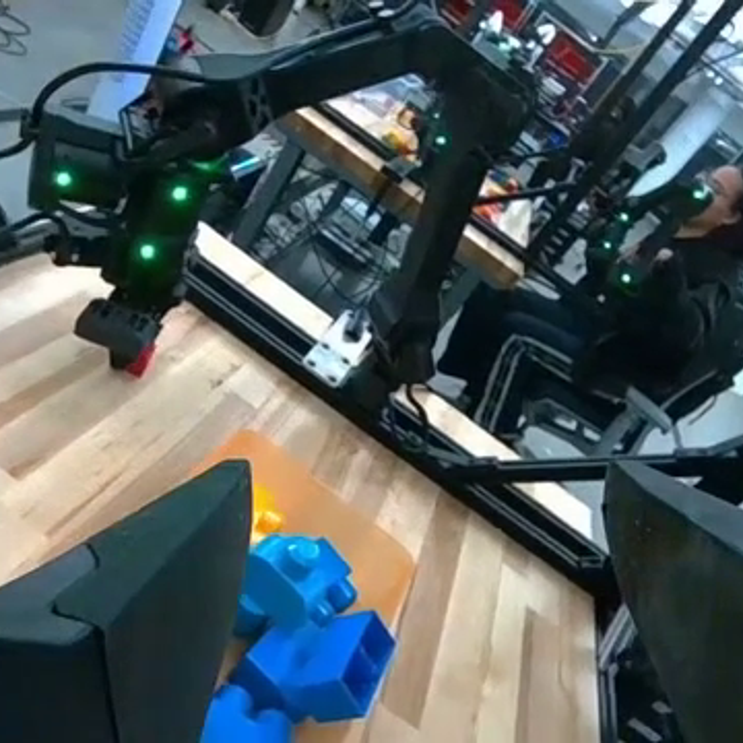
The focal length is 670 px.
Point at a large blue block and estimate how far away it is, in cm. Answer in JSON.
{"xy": [312, 671], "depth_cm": 43.1}
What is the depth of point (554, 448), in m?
2.118
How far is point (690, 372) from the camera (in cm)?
207.0
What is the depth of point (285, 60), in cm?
50.3
